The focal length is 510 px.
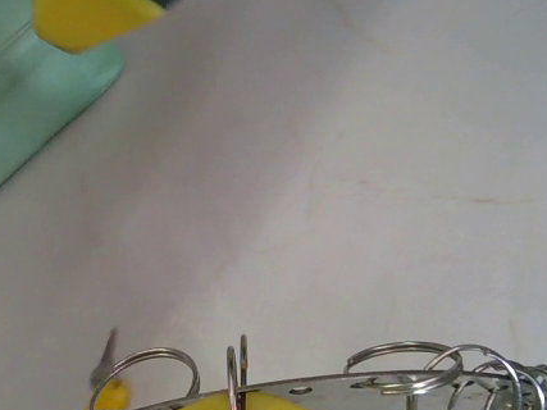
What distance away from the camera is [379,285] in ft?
0.992

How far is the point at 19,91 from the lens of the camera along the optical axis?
372mm

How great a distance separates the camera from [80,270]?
0.340m

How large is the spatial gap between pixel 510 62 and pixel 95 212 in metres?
0.323

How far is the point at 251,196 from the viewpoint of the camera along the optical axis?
0.353m

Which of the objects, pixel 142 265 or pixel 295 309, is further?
pixel 142 265

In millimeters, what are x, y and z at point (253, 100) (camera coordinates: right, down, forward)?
(-17, -82, 405)

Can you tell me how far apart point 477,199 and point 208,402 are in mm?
280

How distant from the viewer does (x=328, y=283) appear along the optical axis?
0.308m

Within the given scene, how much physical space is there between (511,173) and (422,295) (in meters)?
0.103

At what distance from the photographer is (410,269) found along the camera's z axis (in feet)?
1.000

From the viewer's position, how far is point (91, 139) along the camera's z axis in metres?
0.411

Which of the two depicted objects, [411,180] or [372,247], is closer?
[372,247]

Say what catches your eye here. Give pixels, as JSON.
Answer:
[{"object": "stiff keyring", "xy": [387, 387]}]

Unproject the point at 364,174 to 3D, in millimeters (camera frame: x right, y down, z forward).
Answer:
(61, -20, 348)

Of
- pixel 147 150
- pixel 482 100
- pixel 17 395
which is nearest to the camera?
pixel 17 395

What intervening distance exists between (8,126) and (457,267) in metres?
0.335

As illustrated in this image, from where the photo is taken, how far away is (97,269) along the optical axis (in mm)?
338
